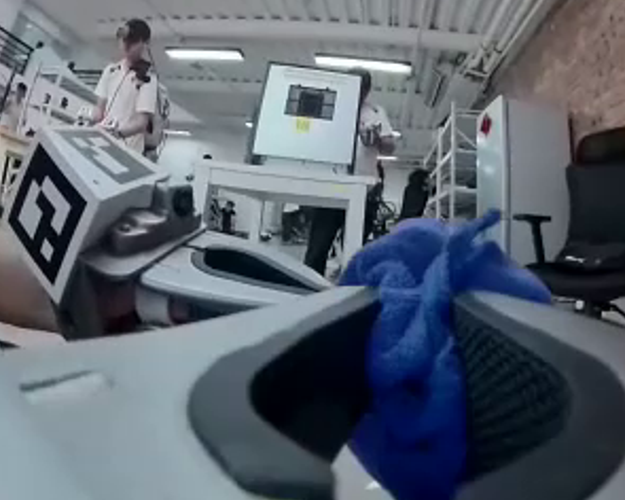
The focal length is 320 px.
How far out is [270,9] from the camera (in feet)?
9.99

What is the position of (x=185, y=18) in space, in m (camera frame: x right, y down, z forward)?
(-1.843, -2.733, 3.469)

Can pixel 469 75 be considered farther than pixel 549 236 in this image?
Yes

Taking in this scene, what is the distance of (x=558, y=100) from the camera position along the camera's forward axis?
1766 millimetres

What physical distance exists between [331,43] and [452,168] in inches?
84.17

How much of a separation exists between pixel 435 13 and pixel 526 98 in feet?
4.53

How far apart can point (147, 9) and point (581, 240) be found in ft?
16.57

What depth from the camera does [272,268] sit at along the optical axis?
230 millimetres

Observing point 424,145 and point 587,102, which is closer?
point 587,102

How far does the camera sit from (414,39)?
2.87 meters

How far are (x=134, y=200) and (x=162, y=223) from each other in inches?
0.81

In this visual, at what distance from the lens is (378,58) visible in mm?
3207

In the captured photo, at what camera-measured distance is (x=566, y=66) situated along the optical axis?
1567 millimetres

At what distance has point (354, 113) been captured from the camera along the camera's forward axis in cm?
122.5

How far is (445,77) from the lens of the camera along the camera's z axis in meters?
3.51

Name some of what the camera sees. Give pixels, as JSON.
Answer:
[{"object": "bunched blue cloth", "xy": [422, 325]}]

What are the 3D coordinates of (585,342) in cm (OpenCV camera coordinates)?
(6.0, 2.7, 6.0)

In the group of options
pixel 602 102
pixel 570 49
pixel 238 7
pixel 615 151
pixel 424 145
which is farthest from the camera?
pixel 424 145
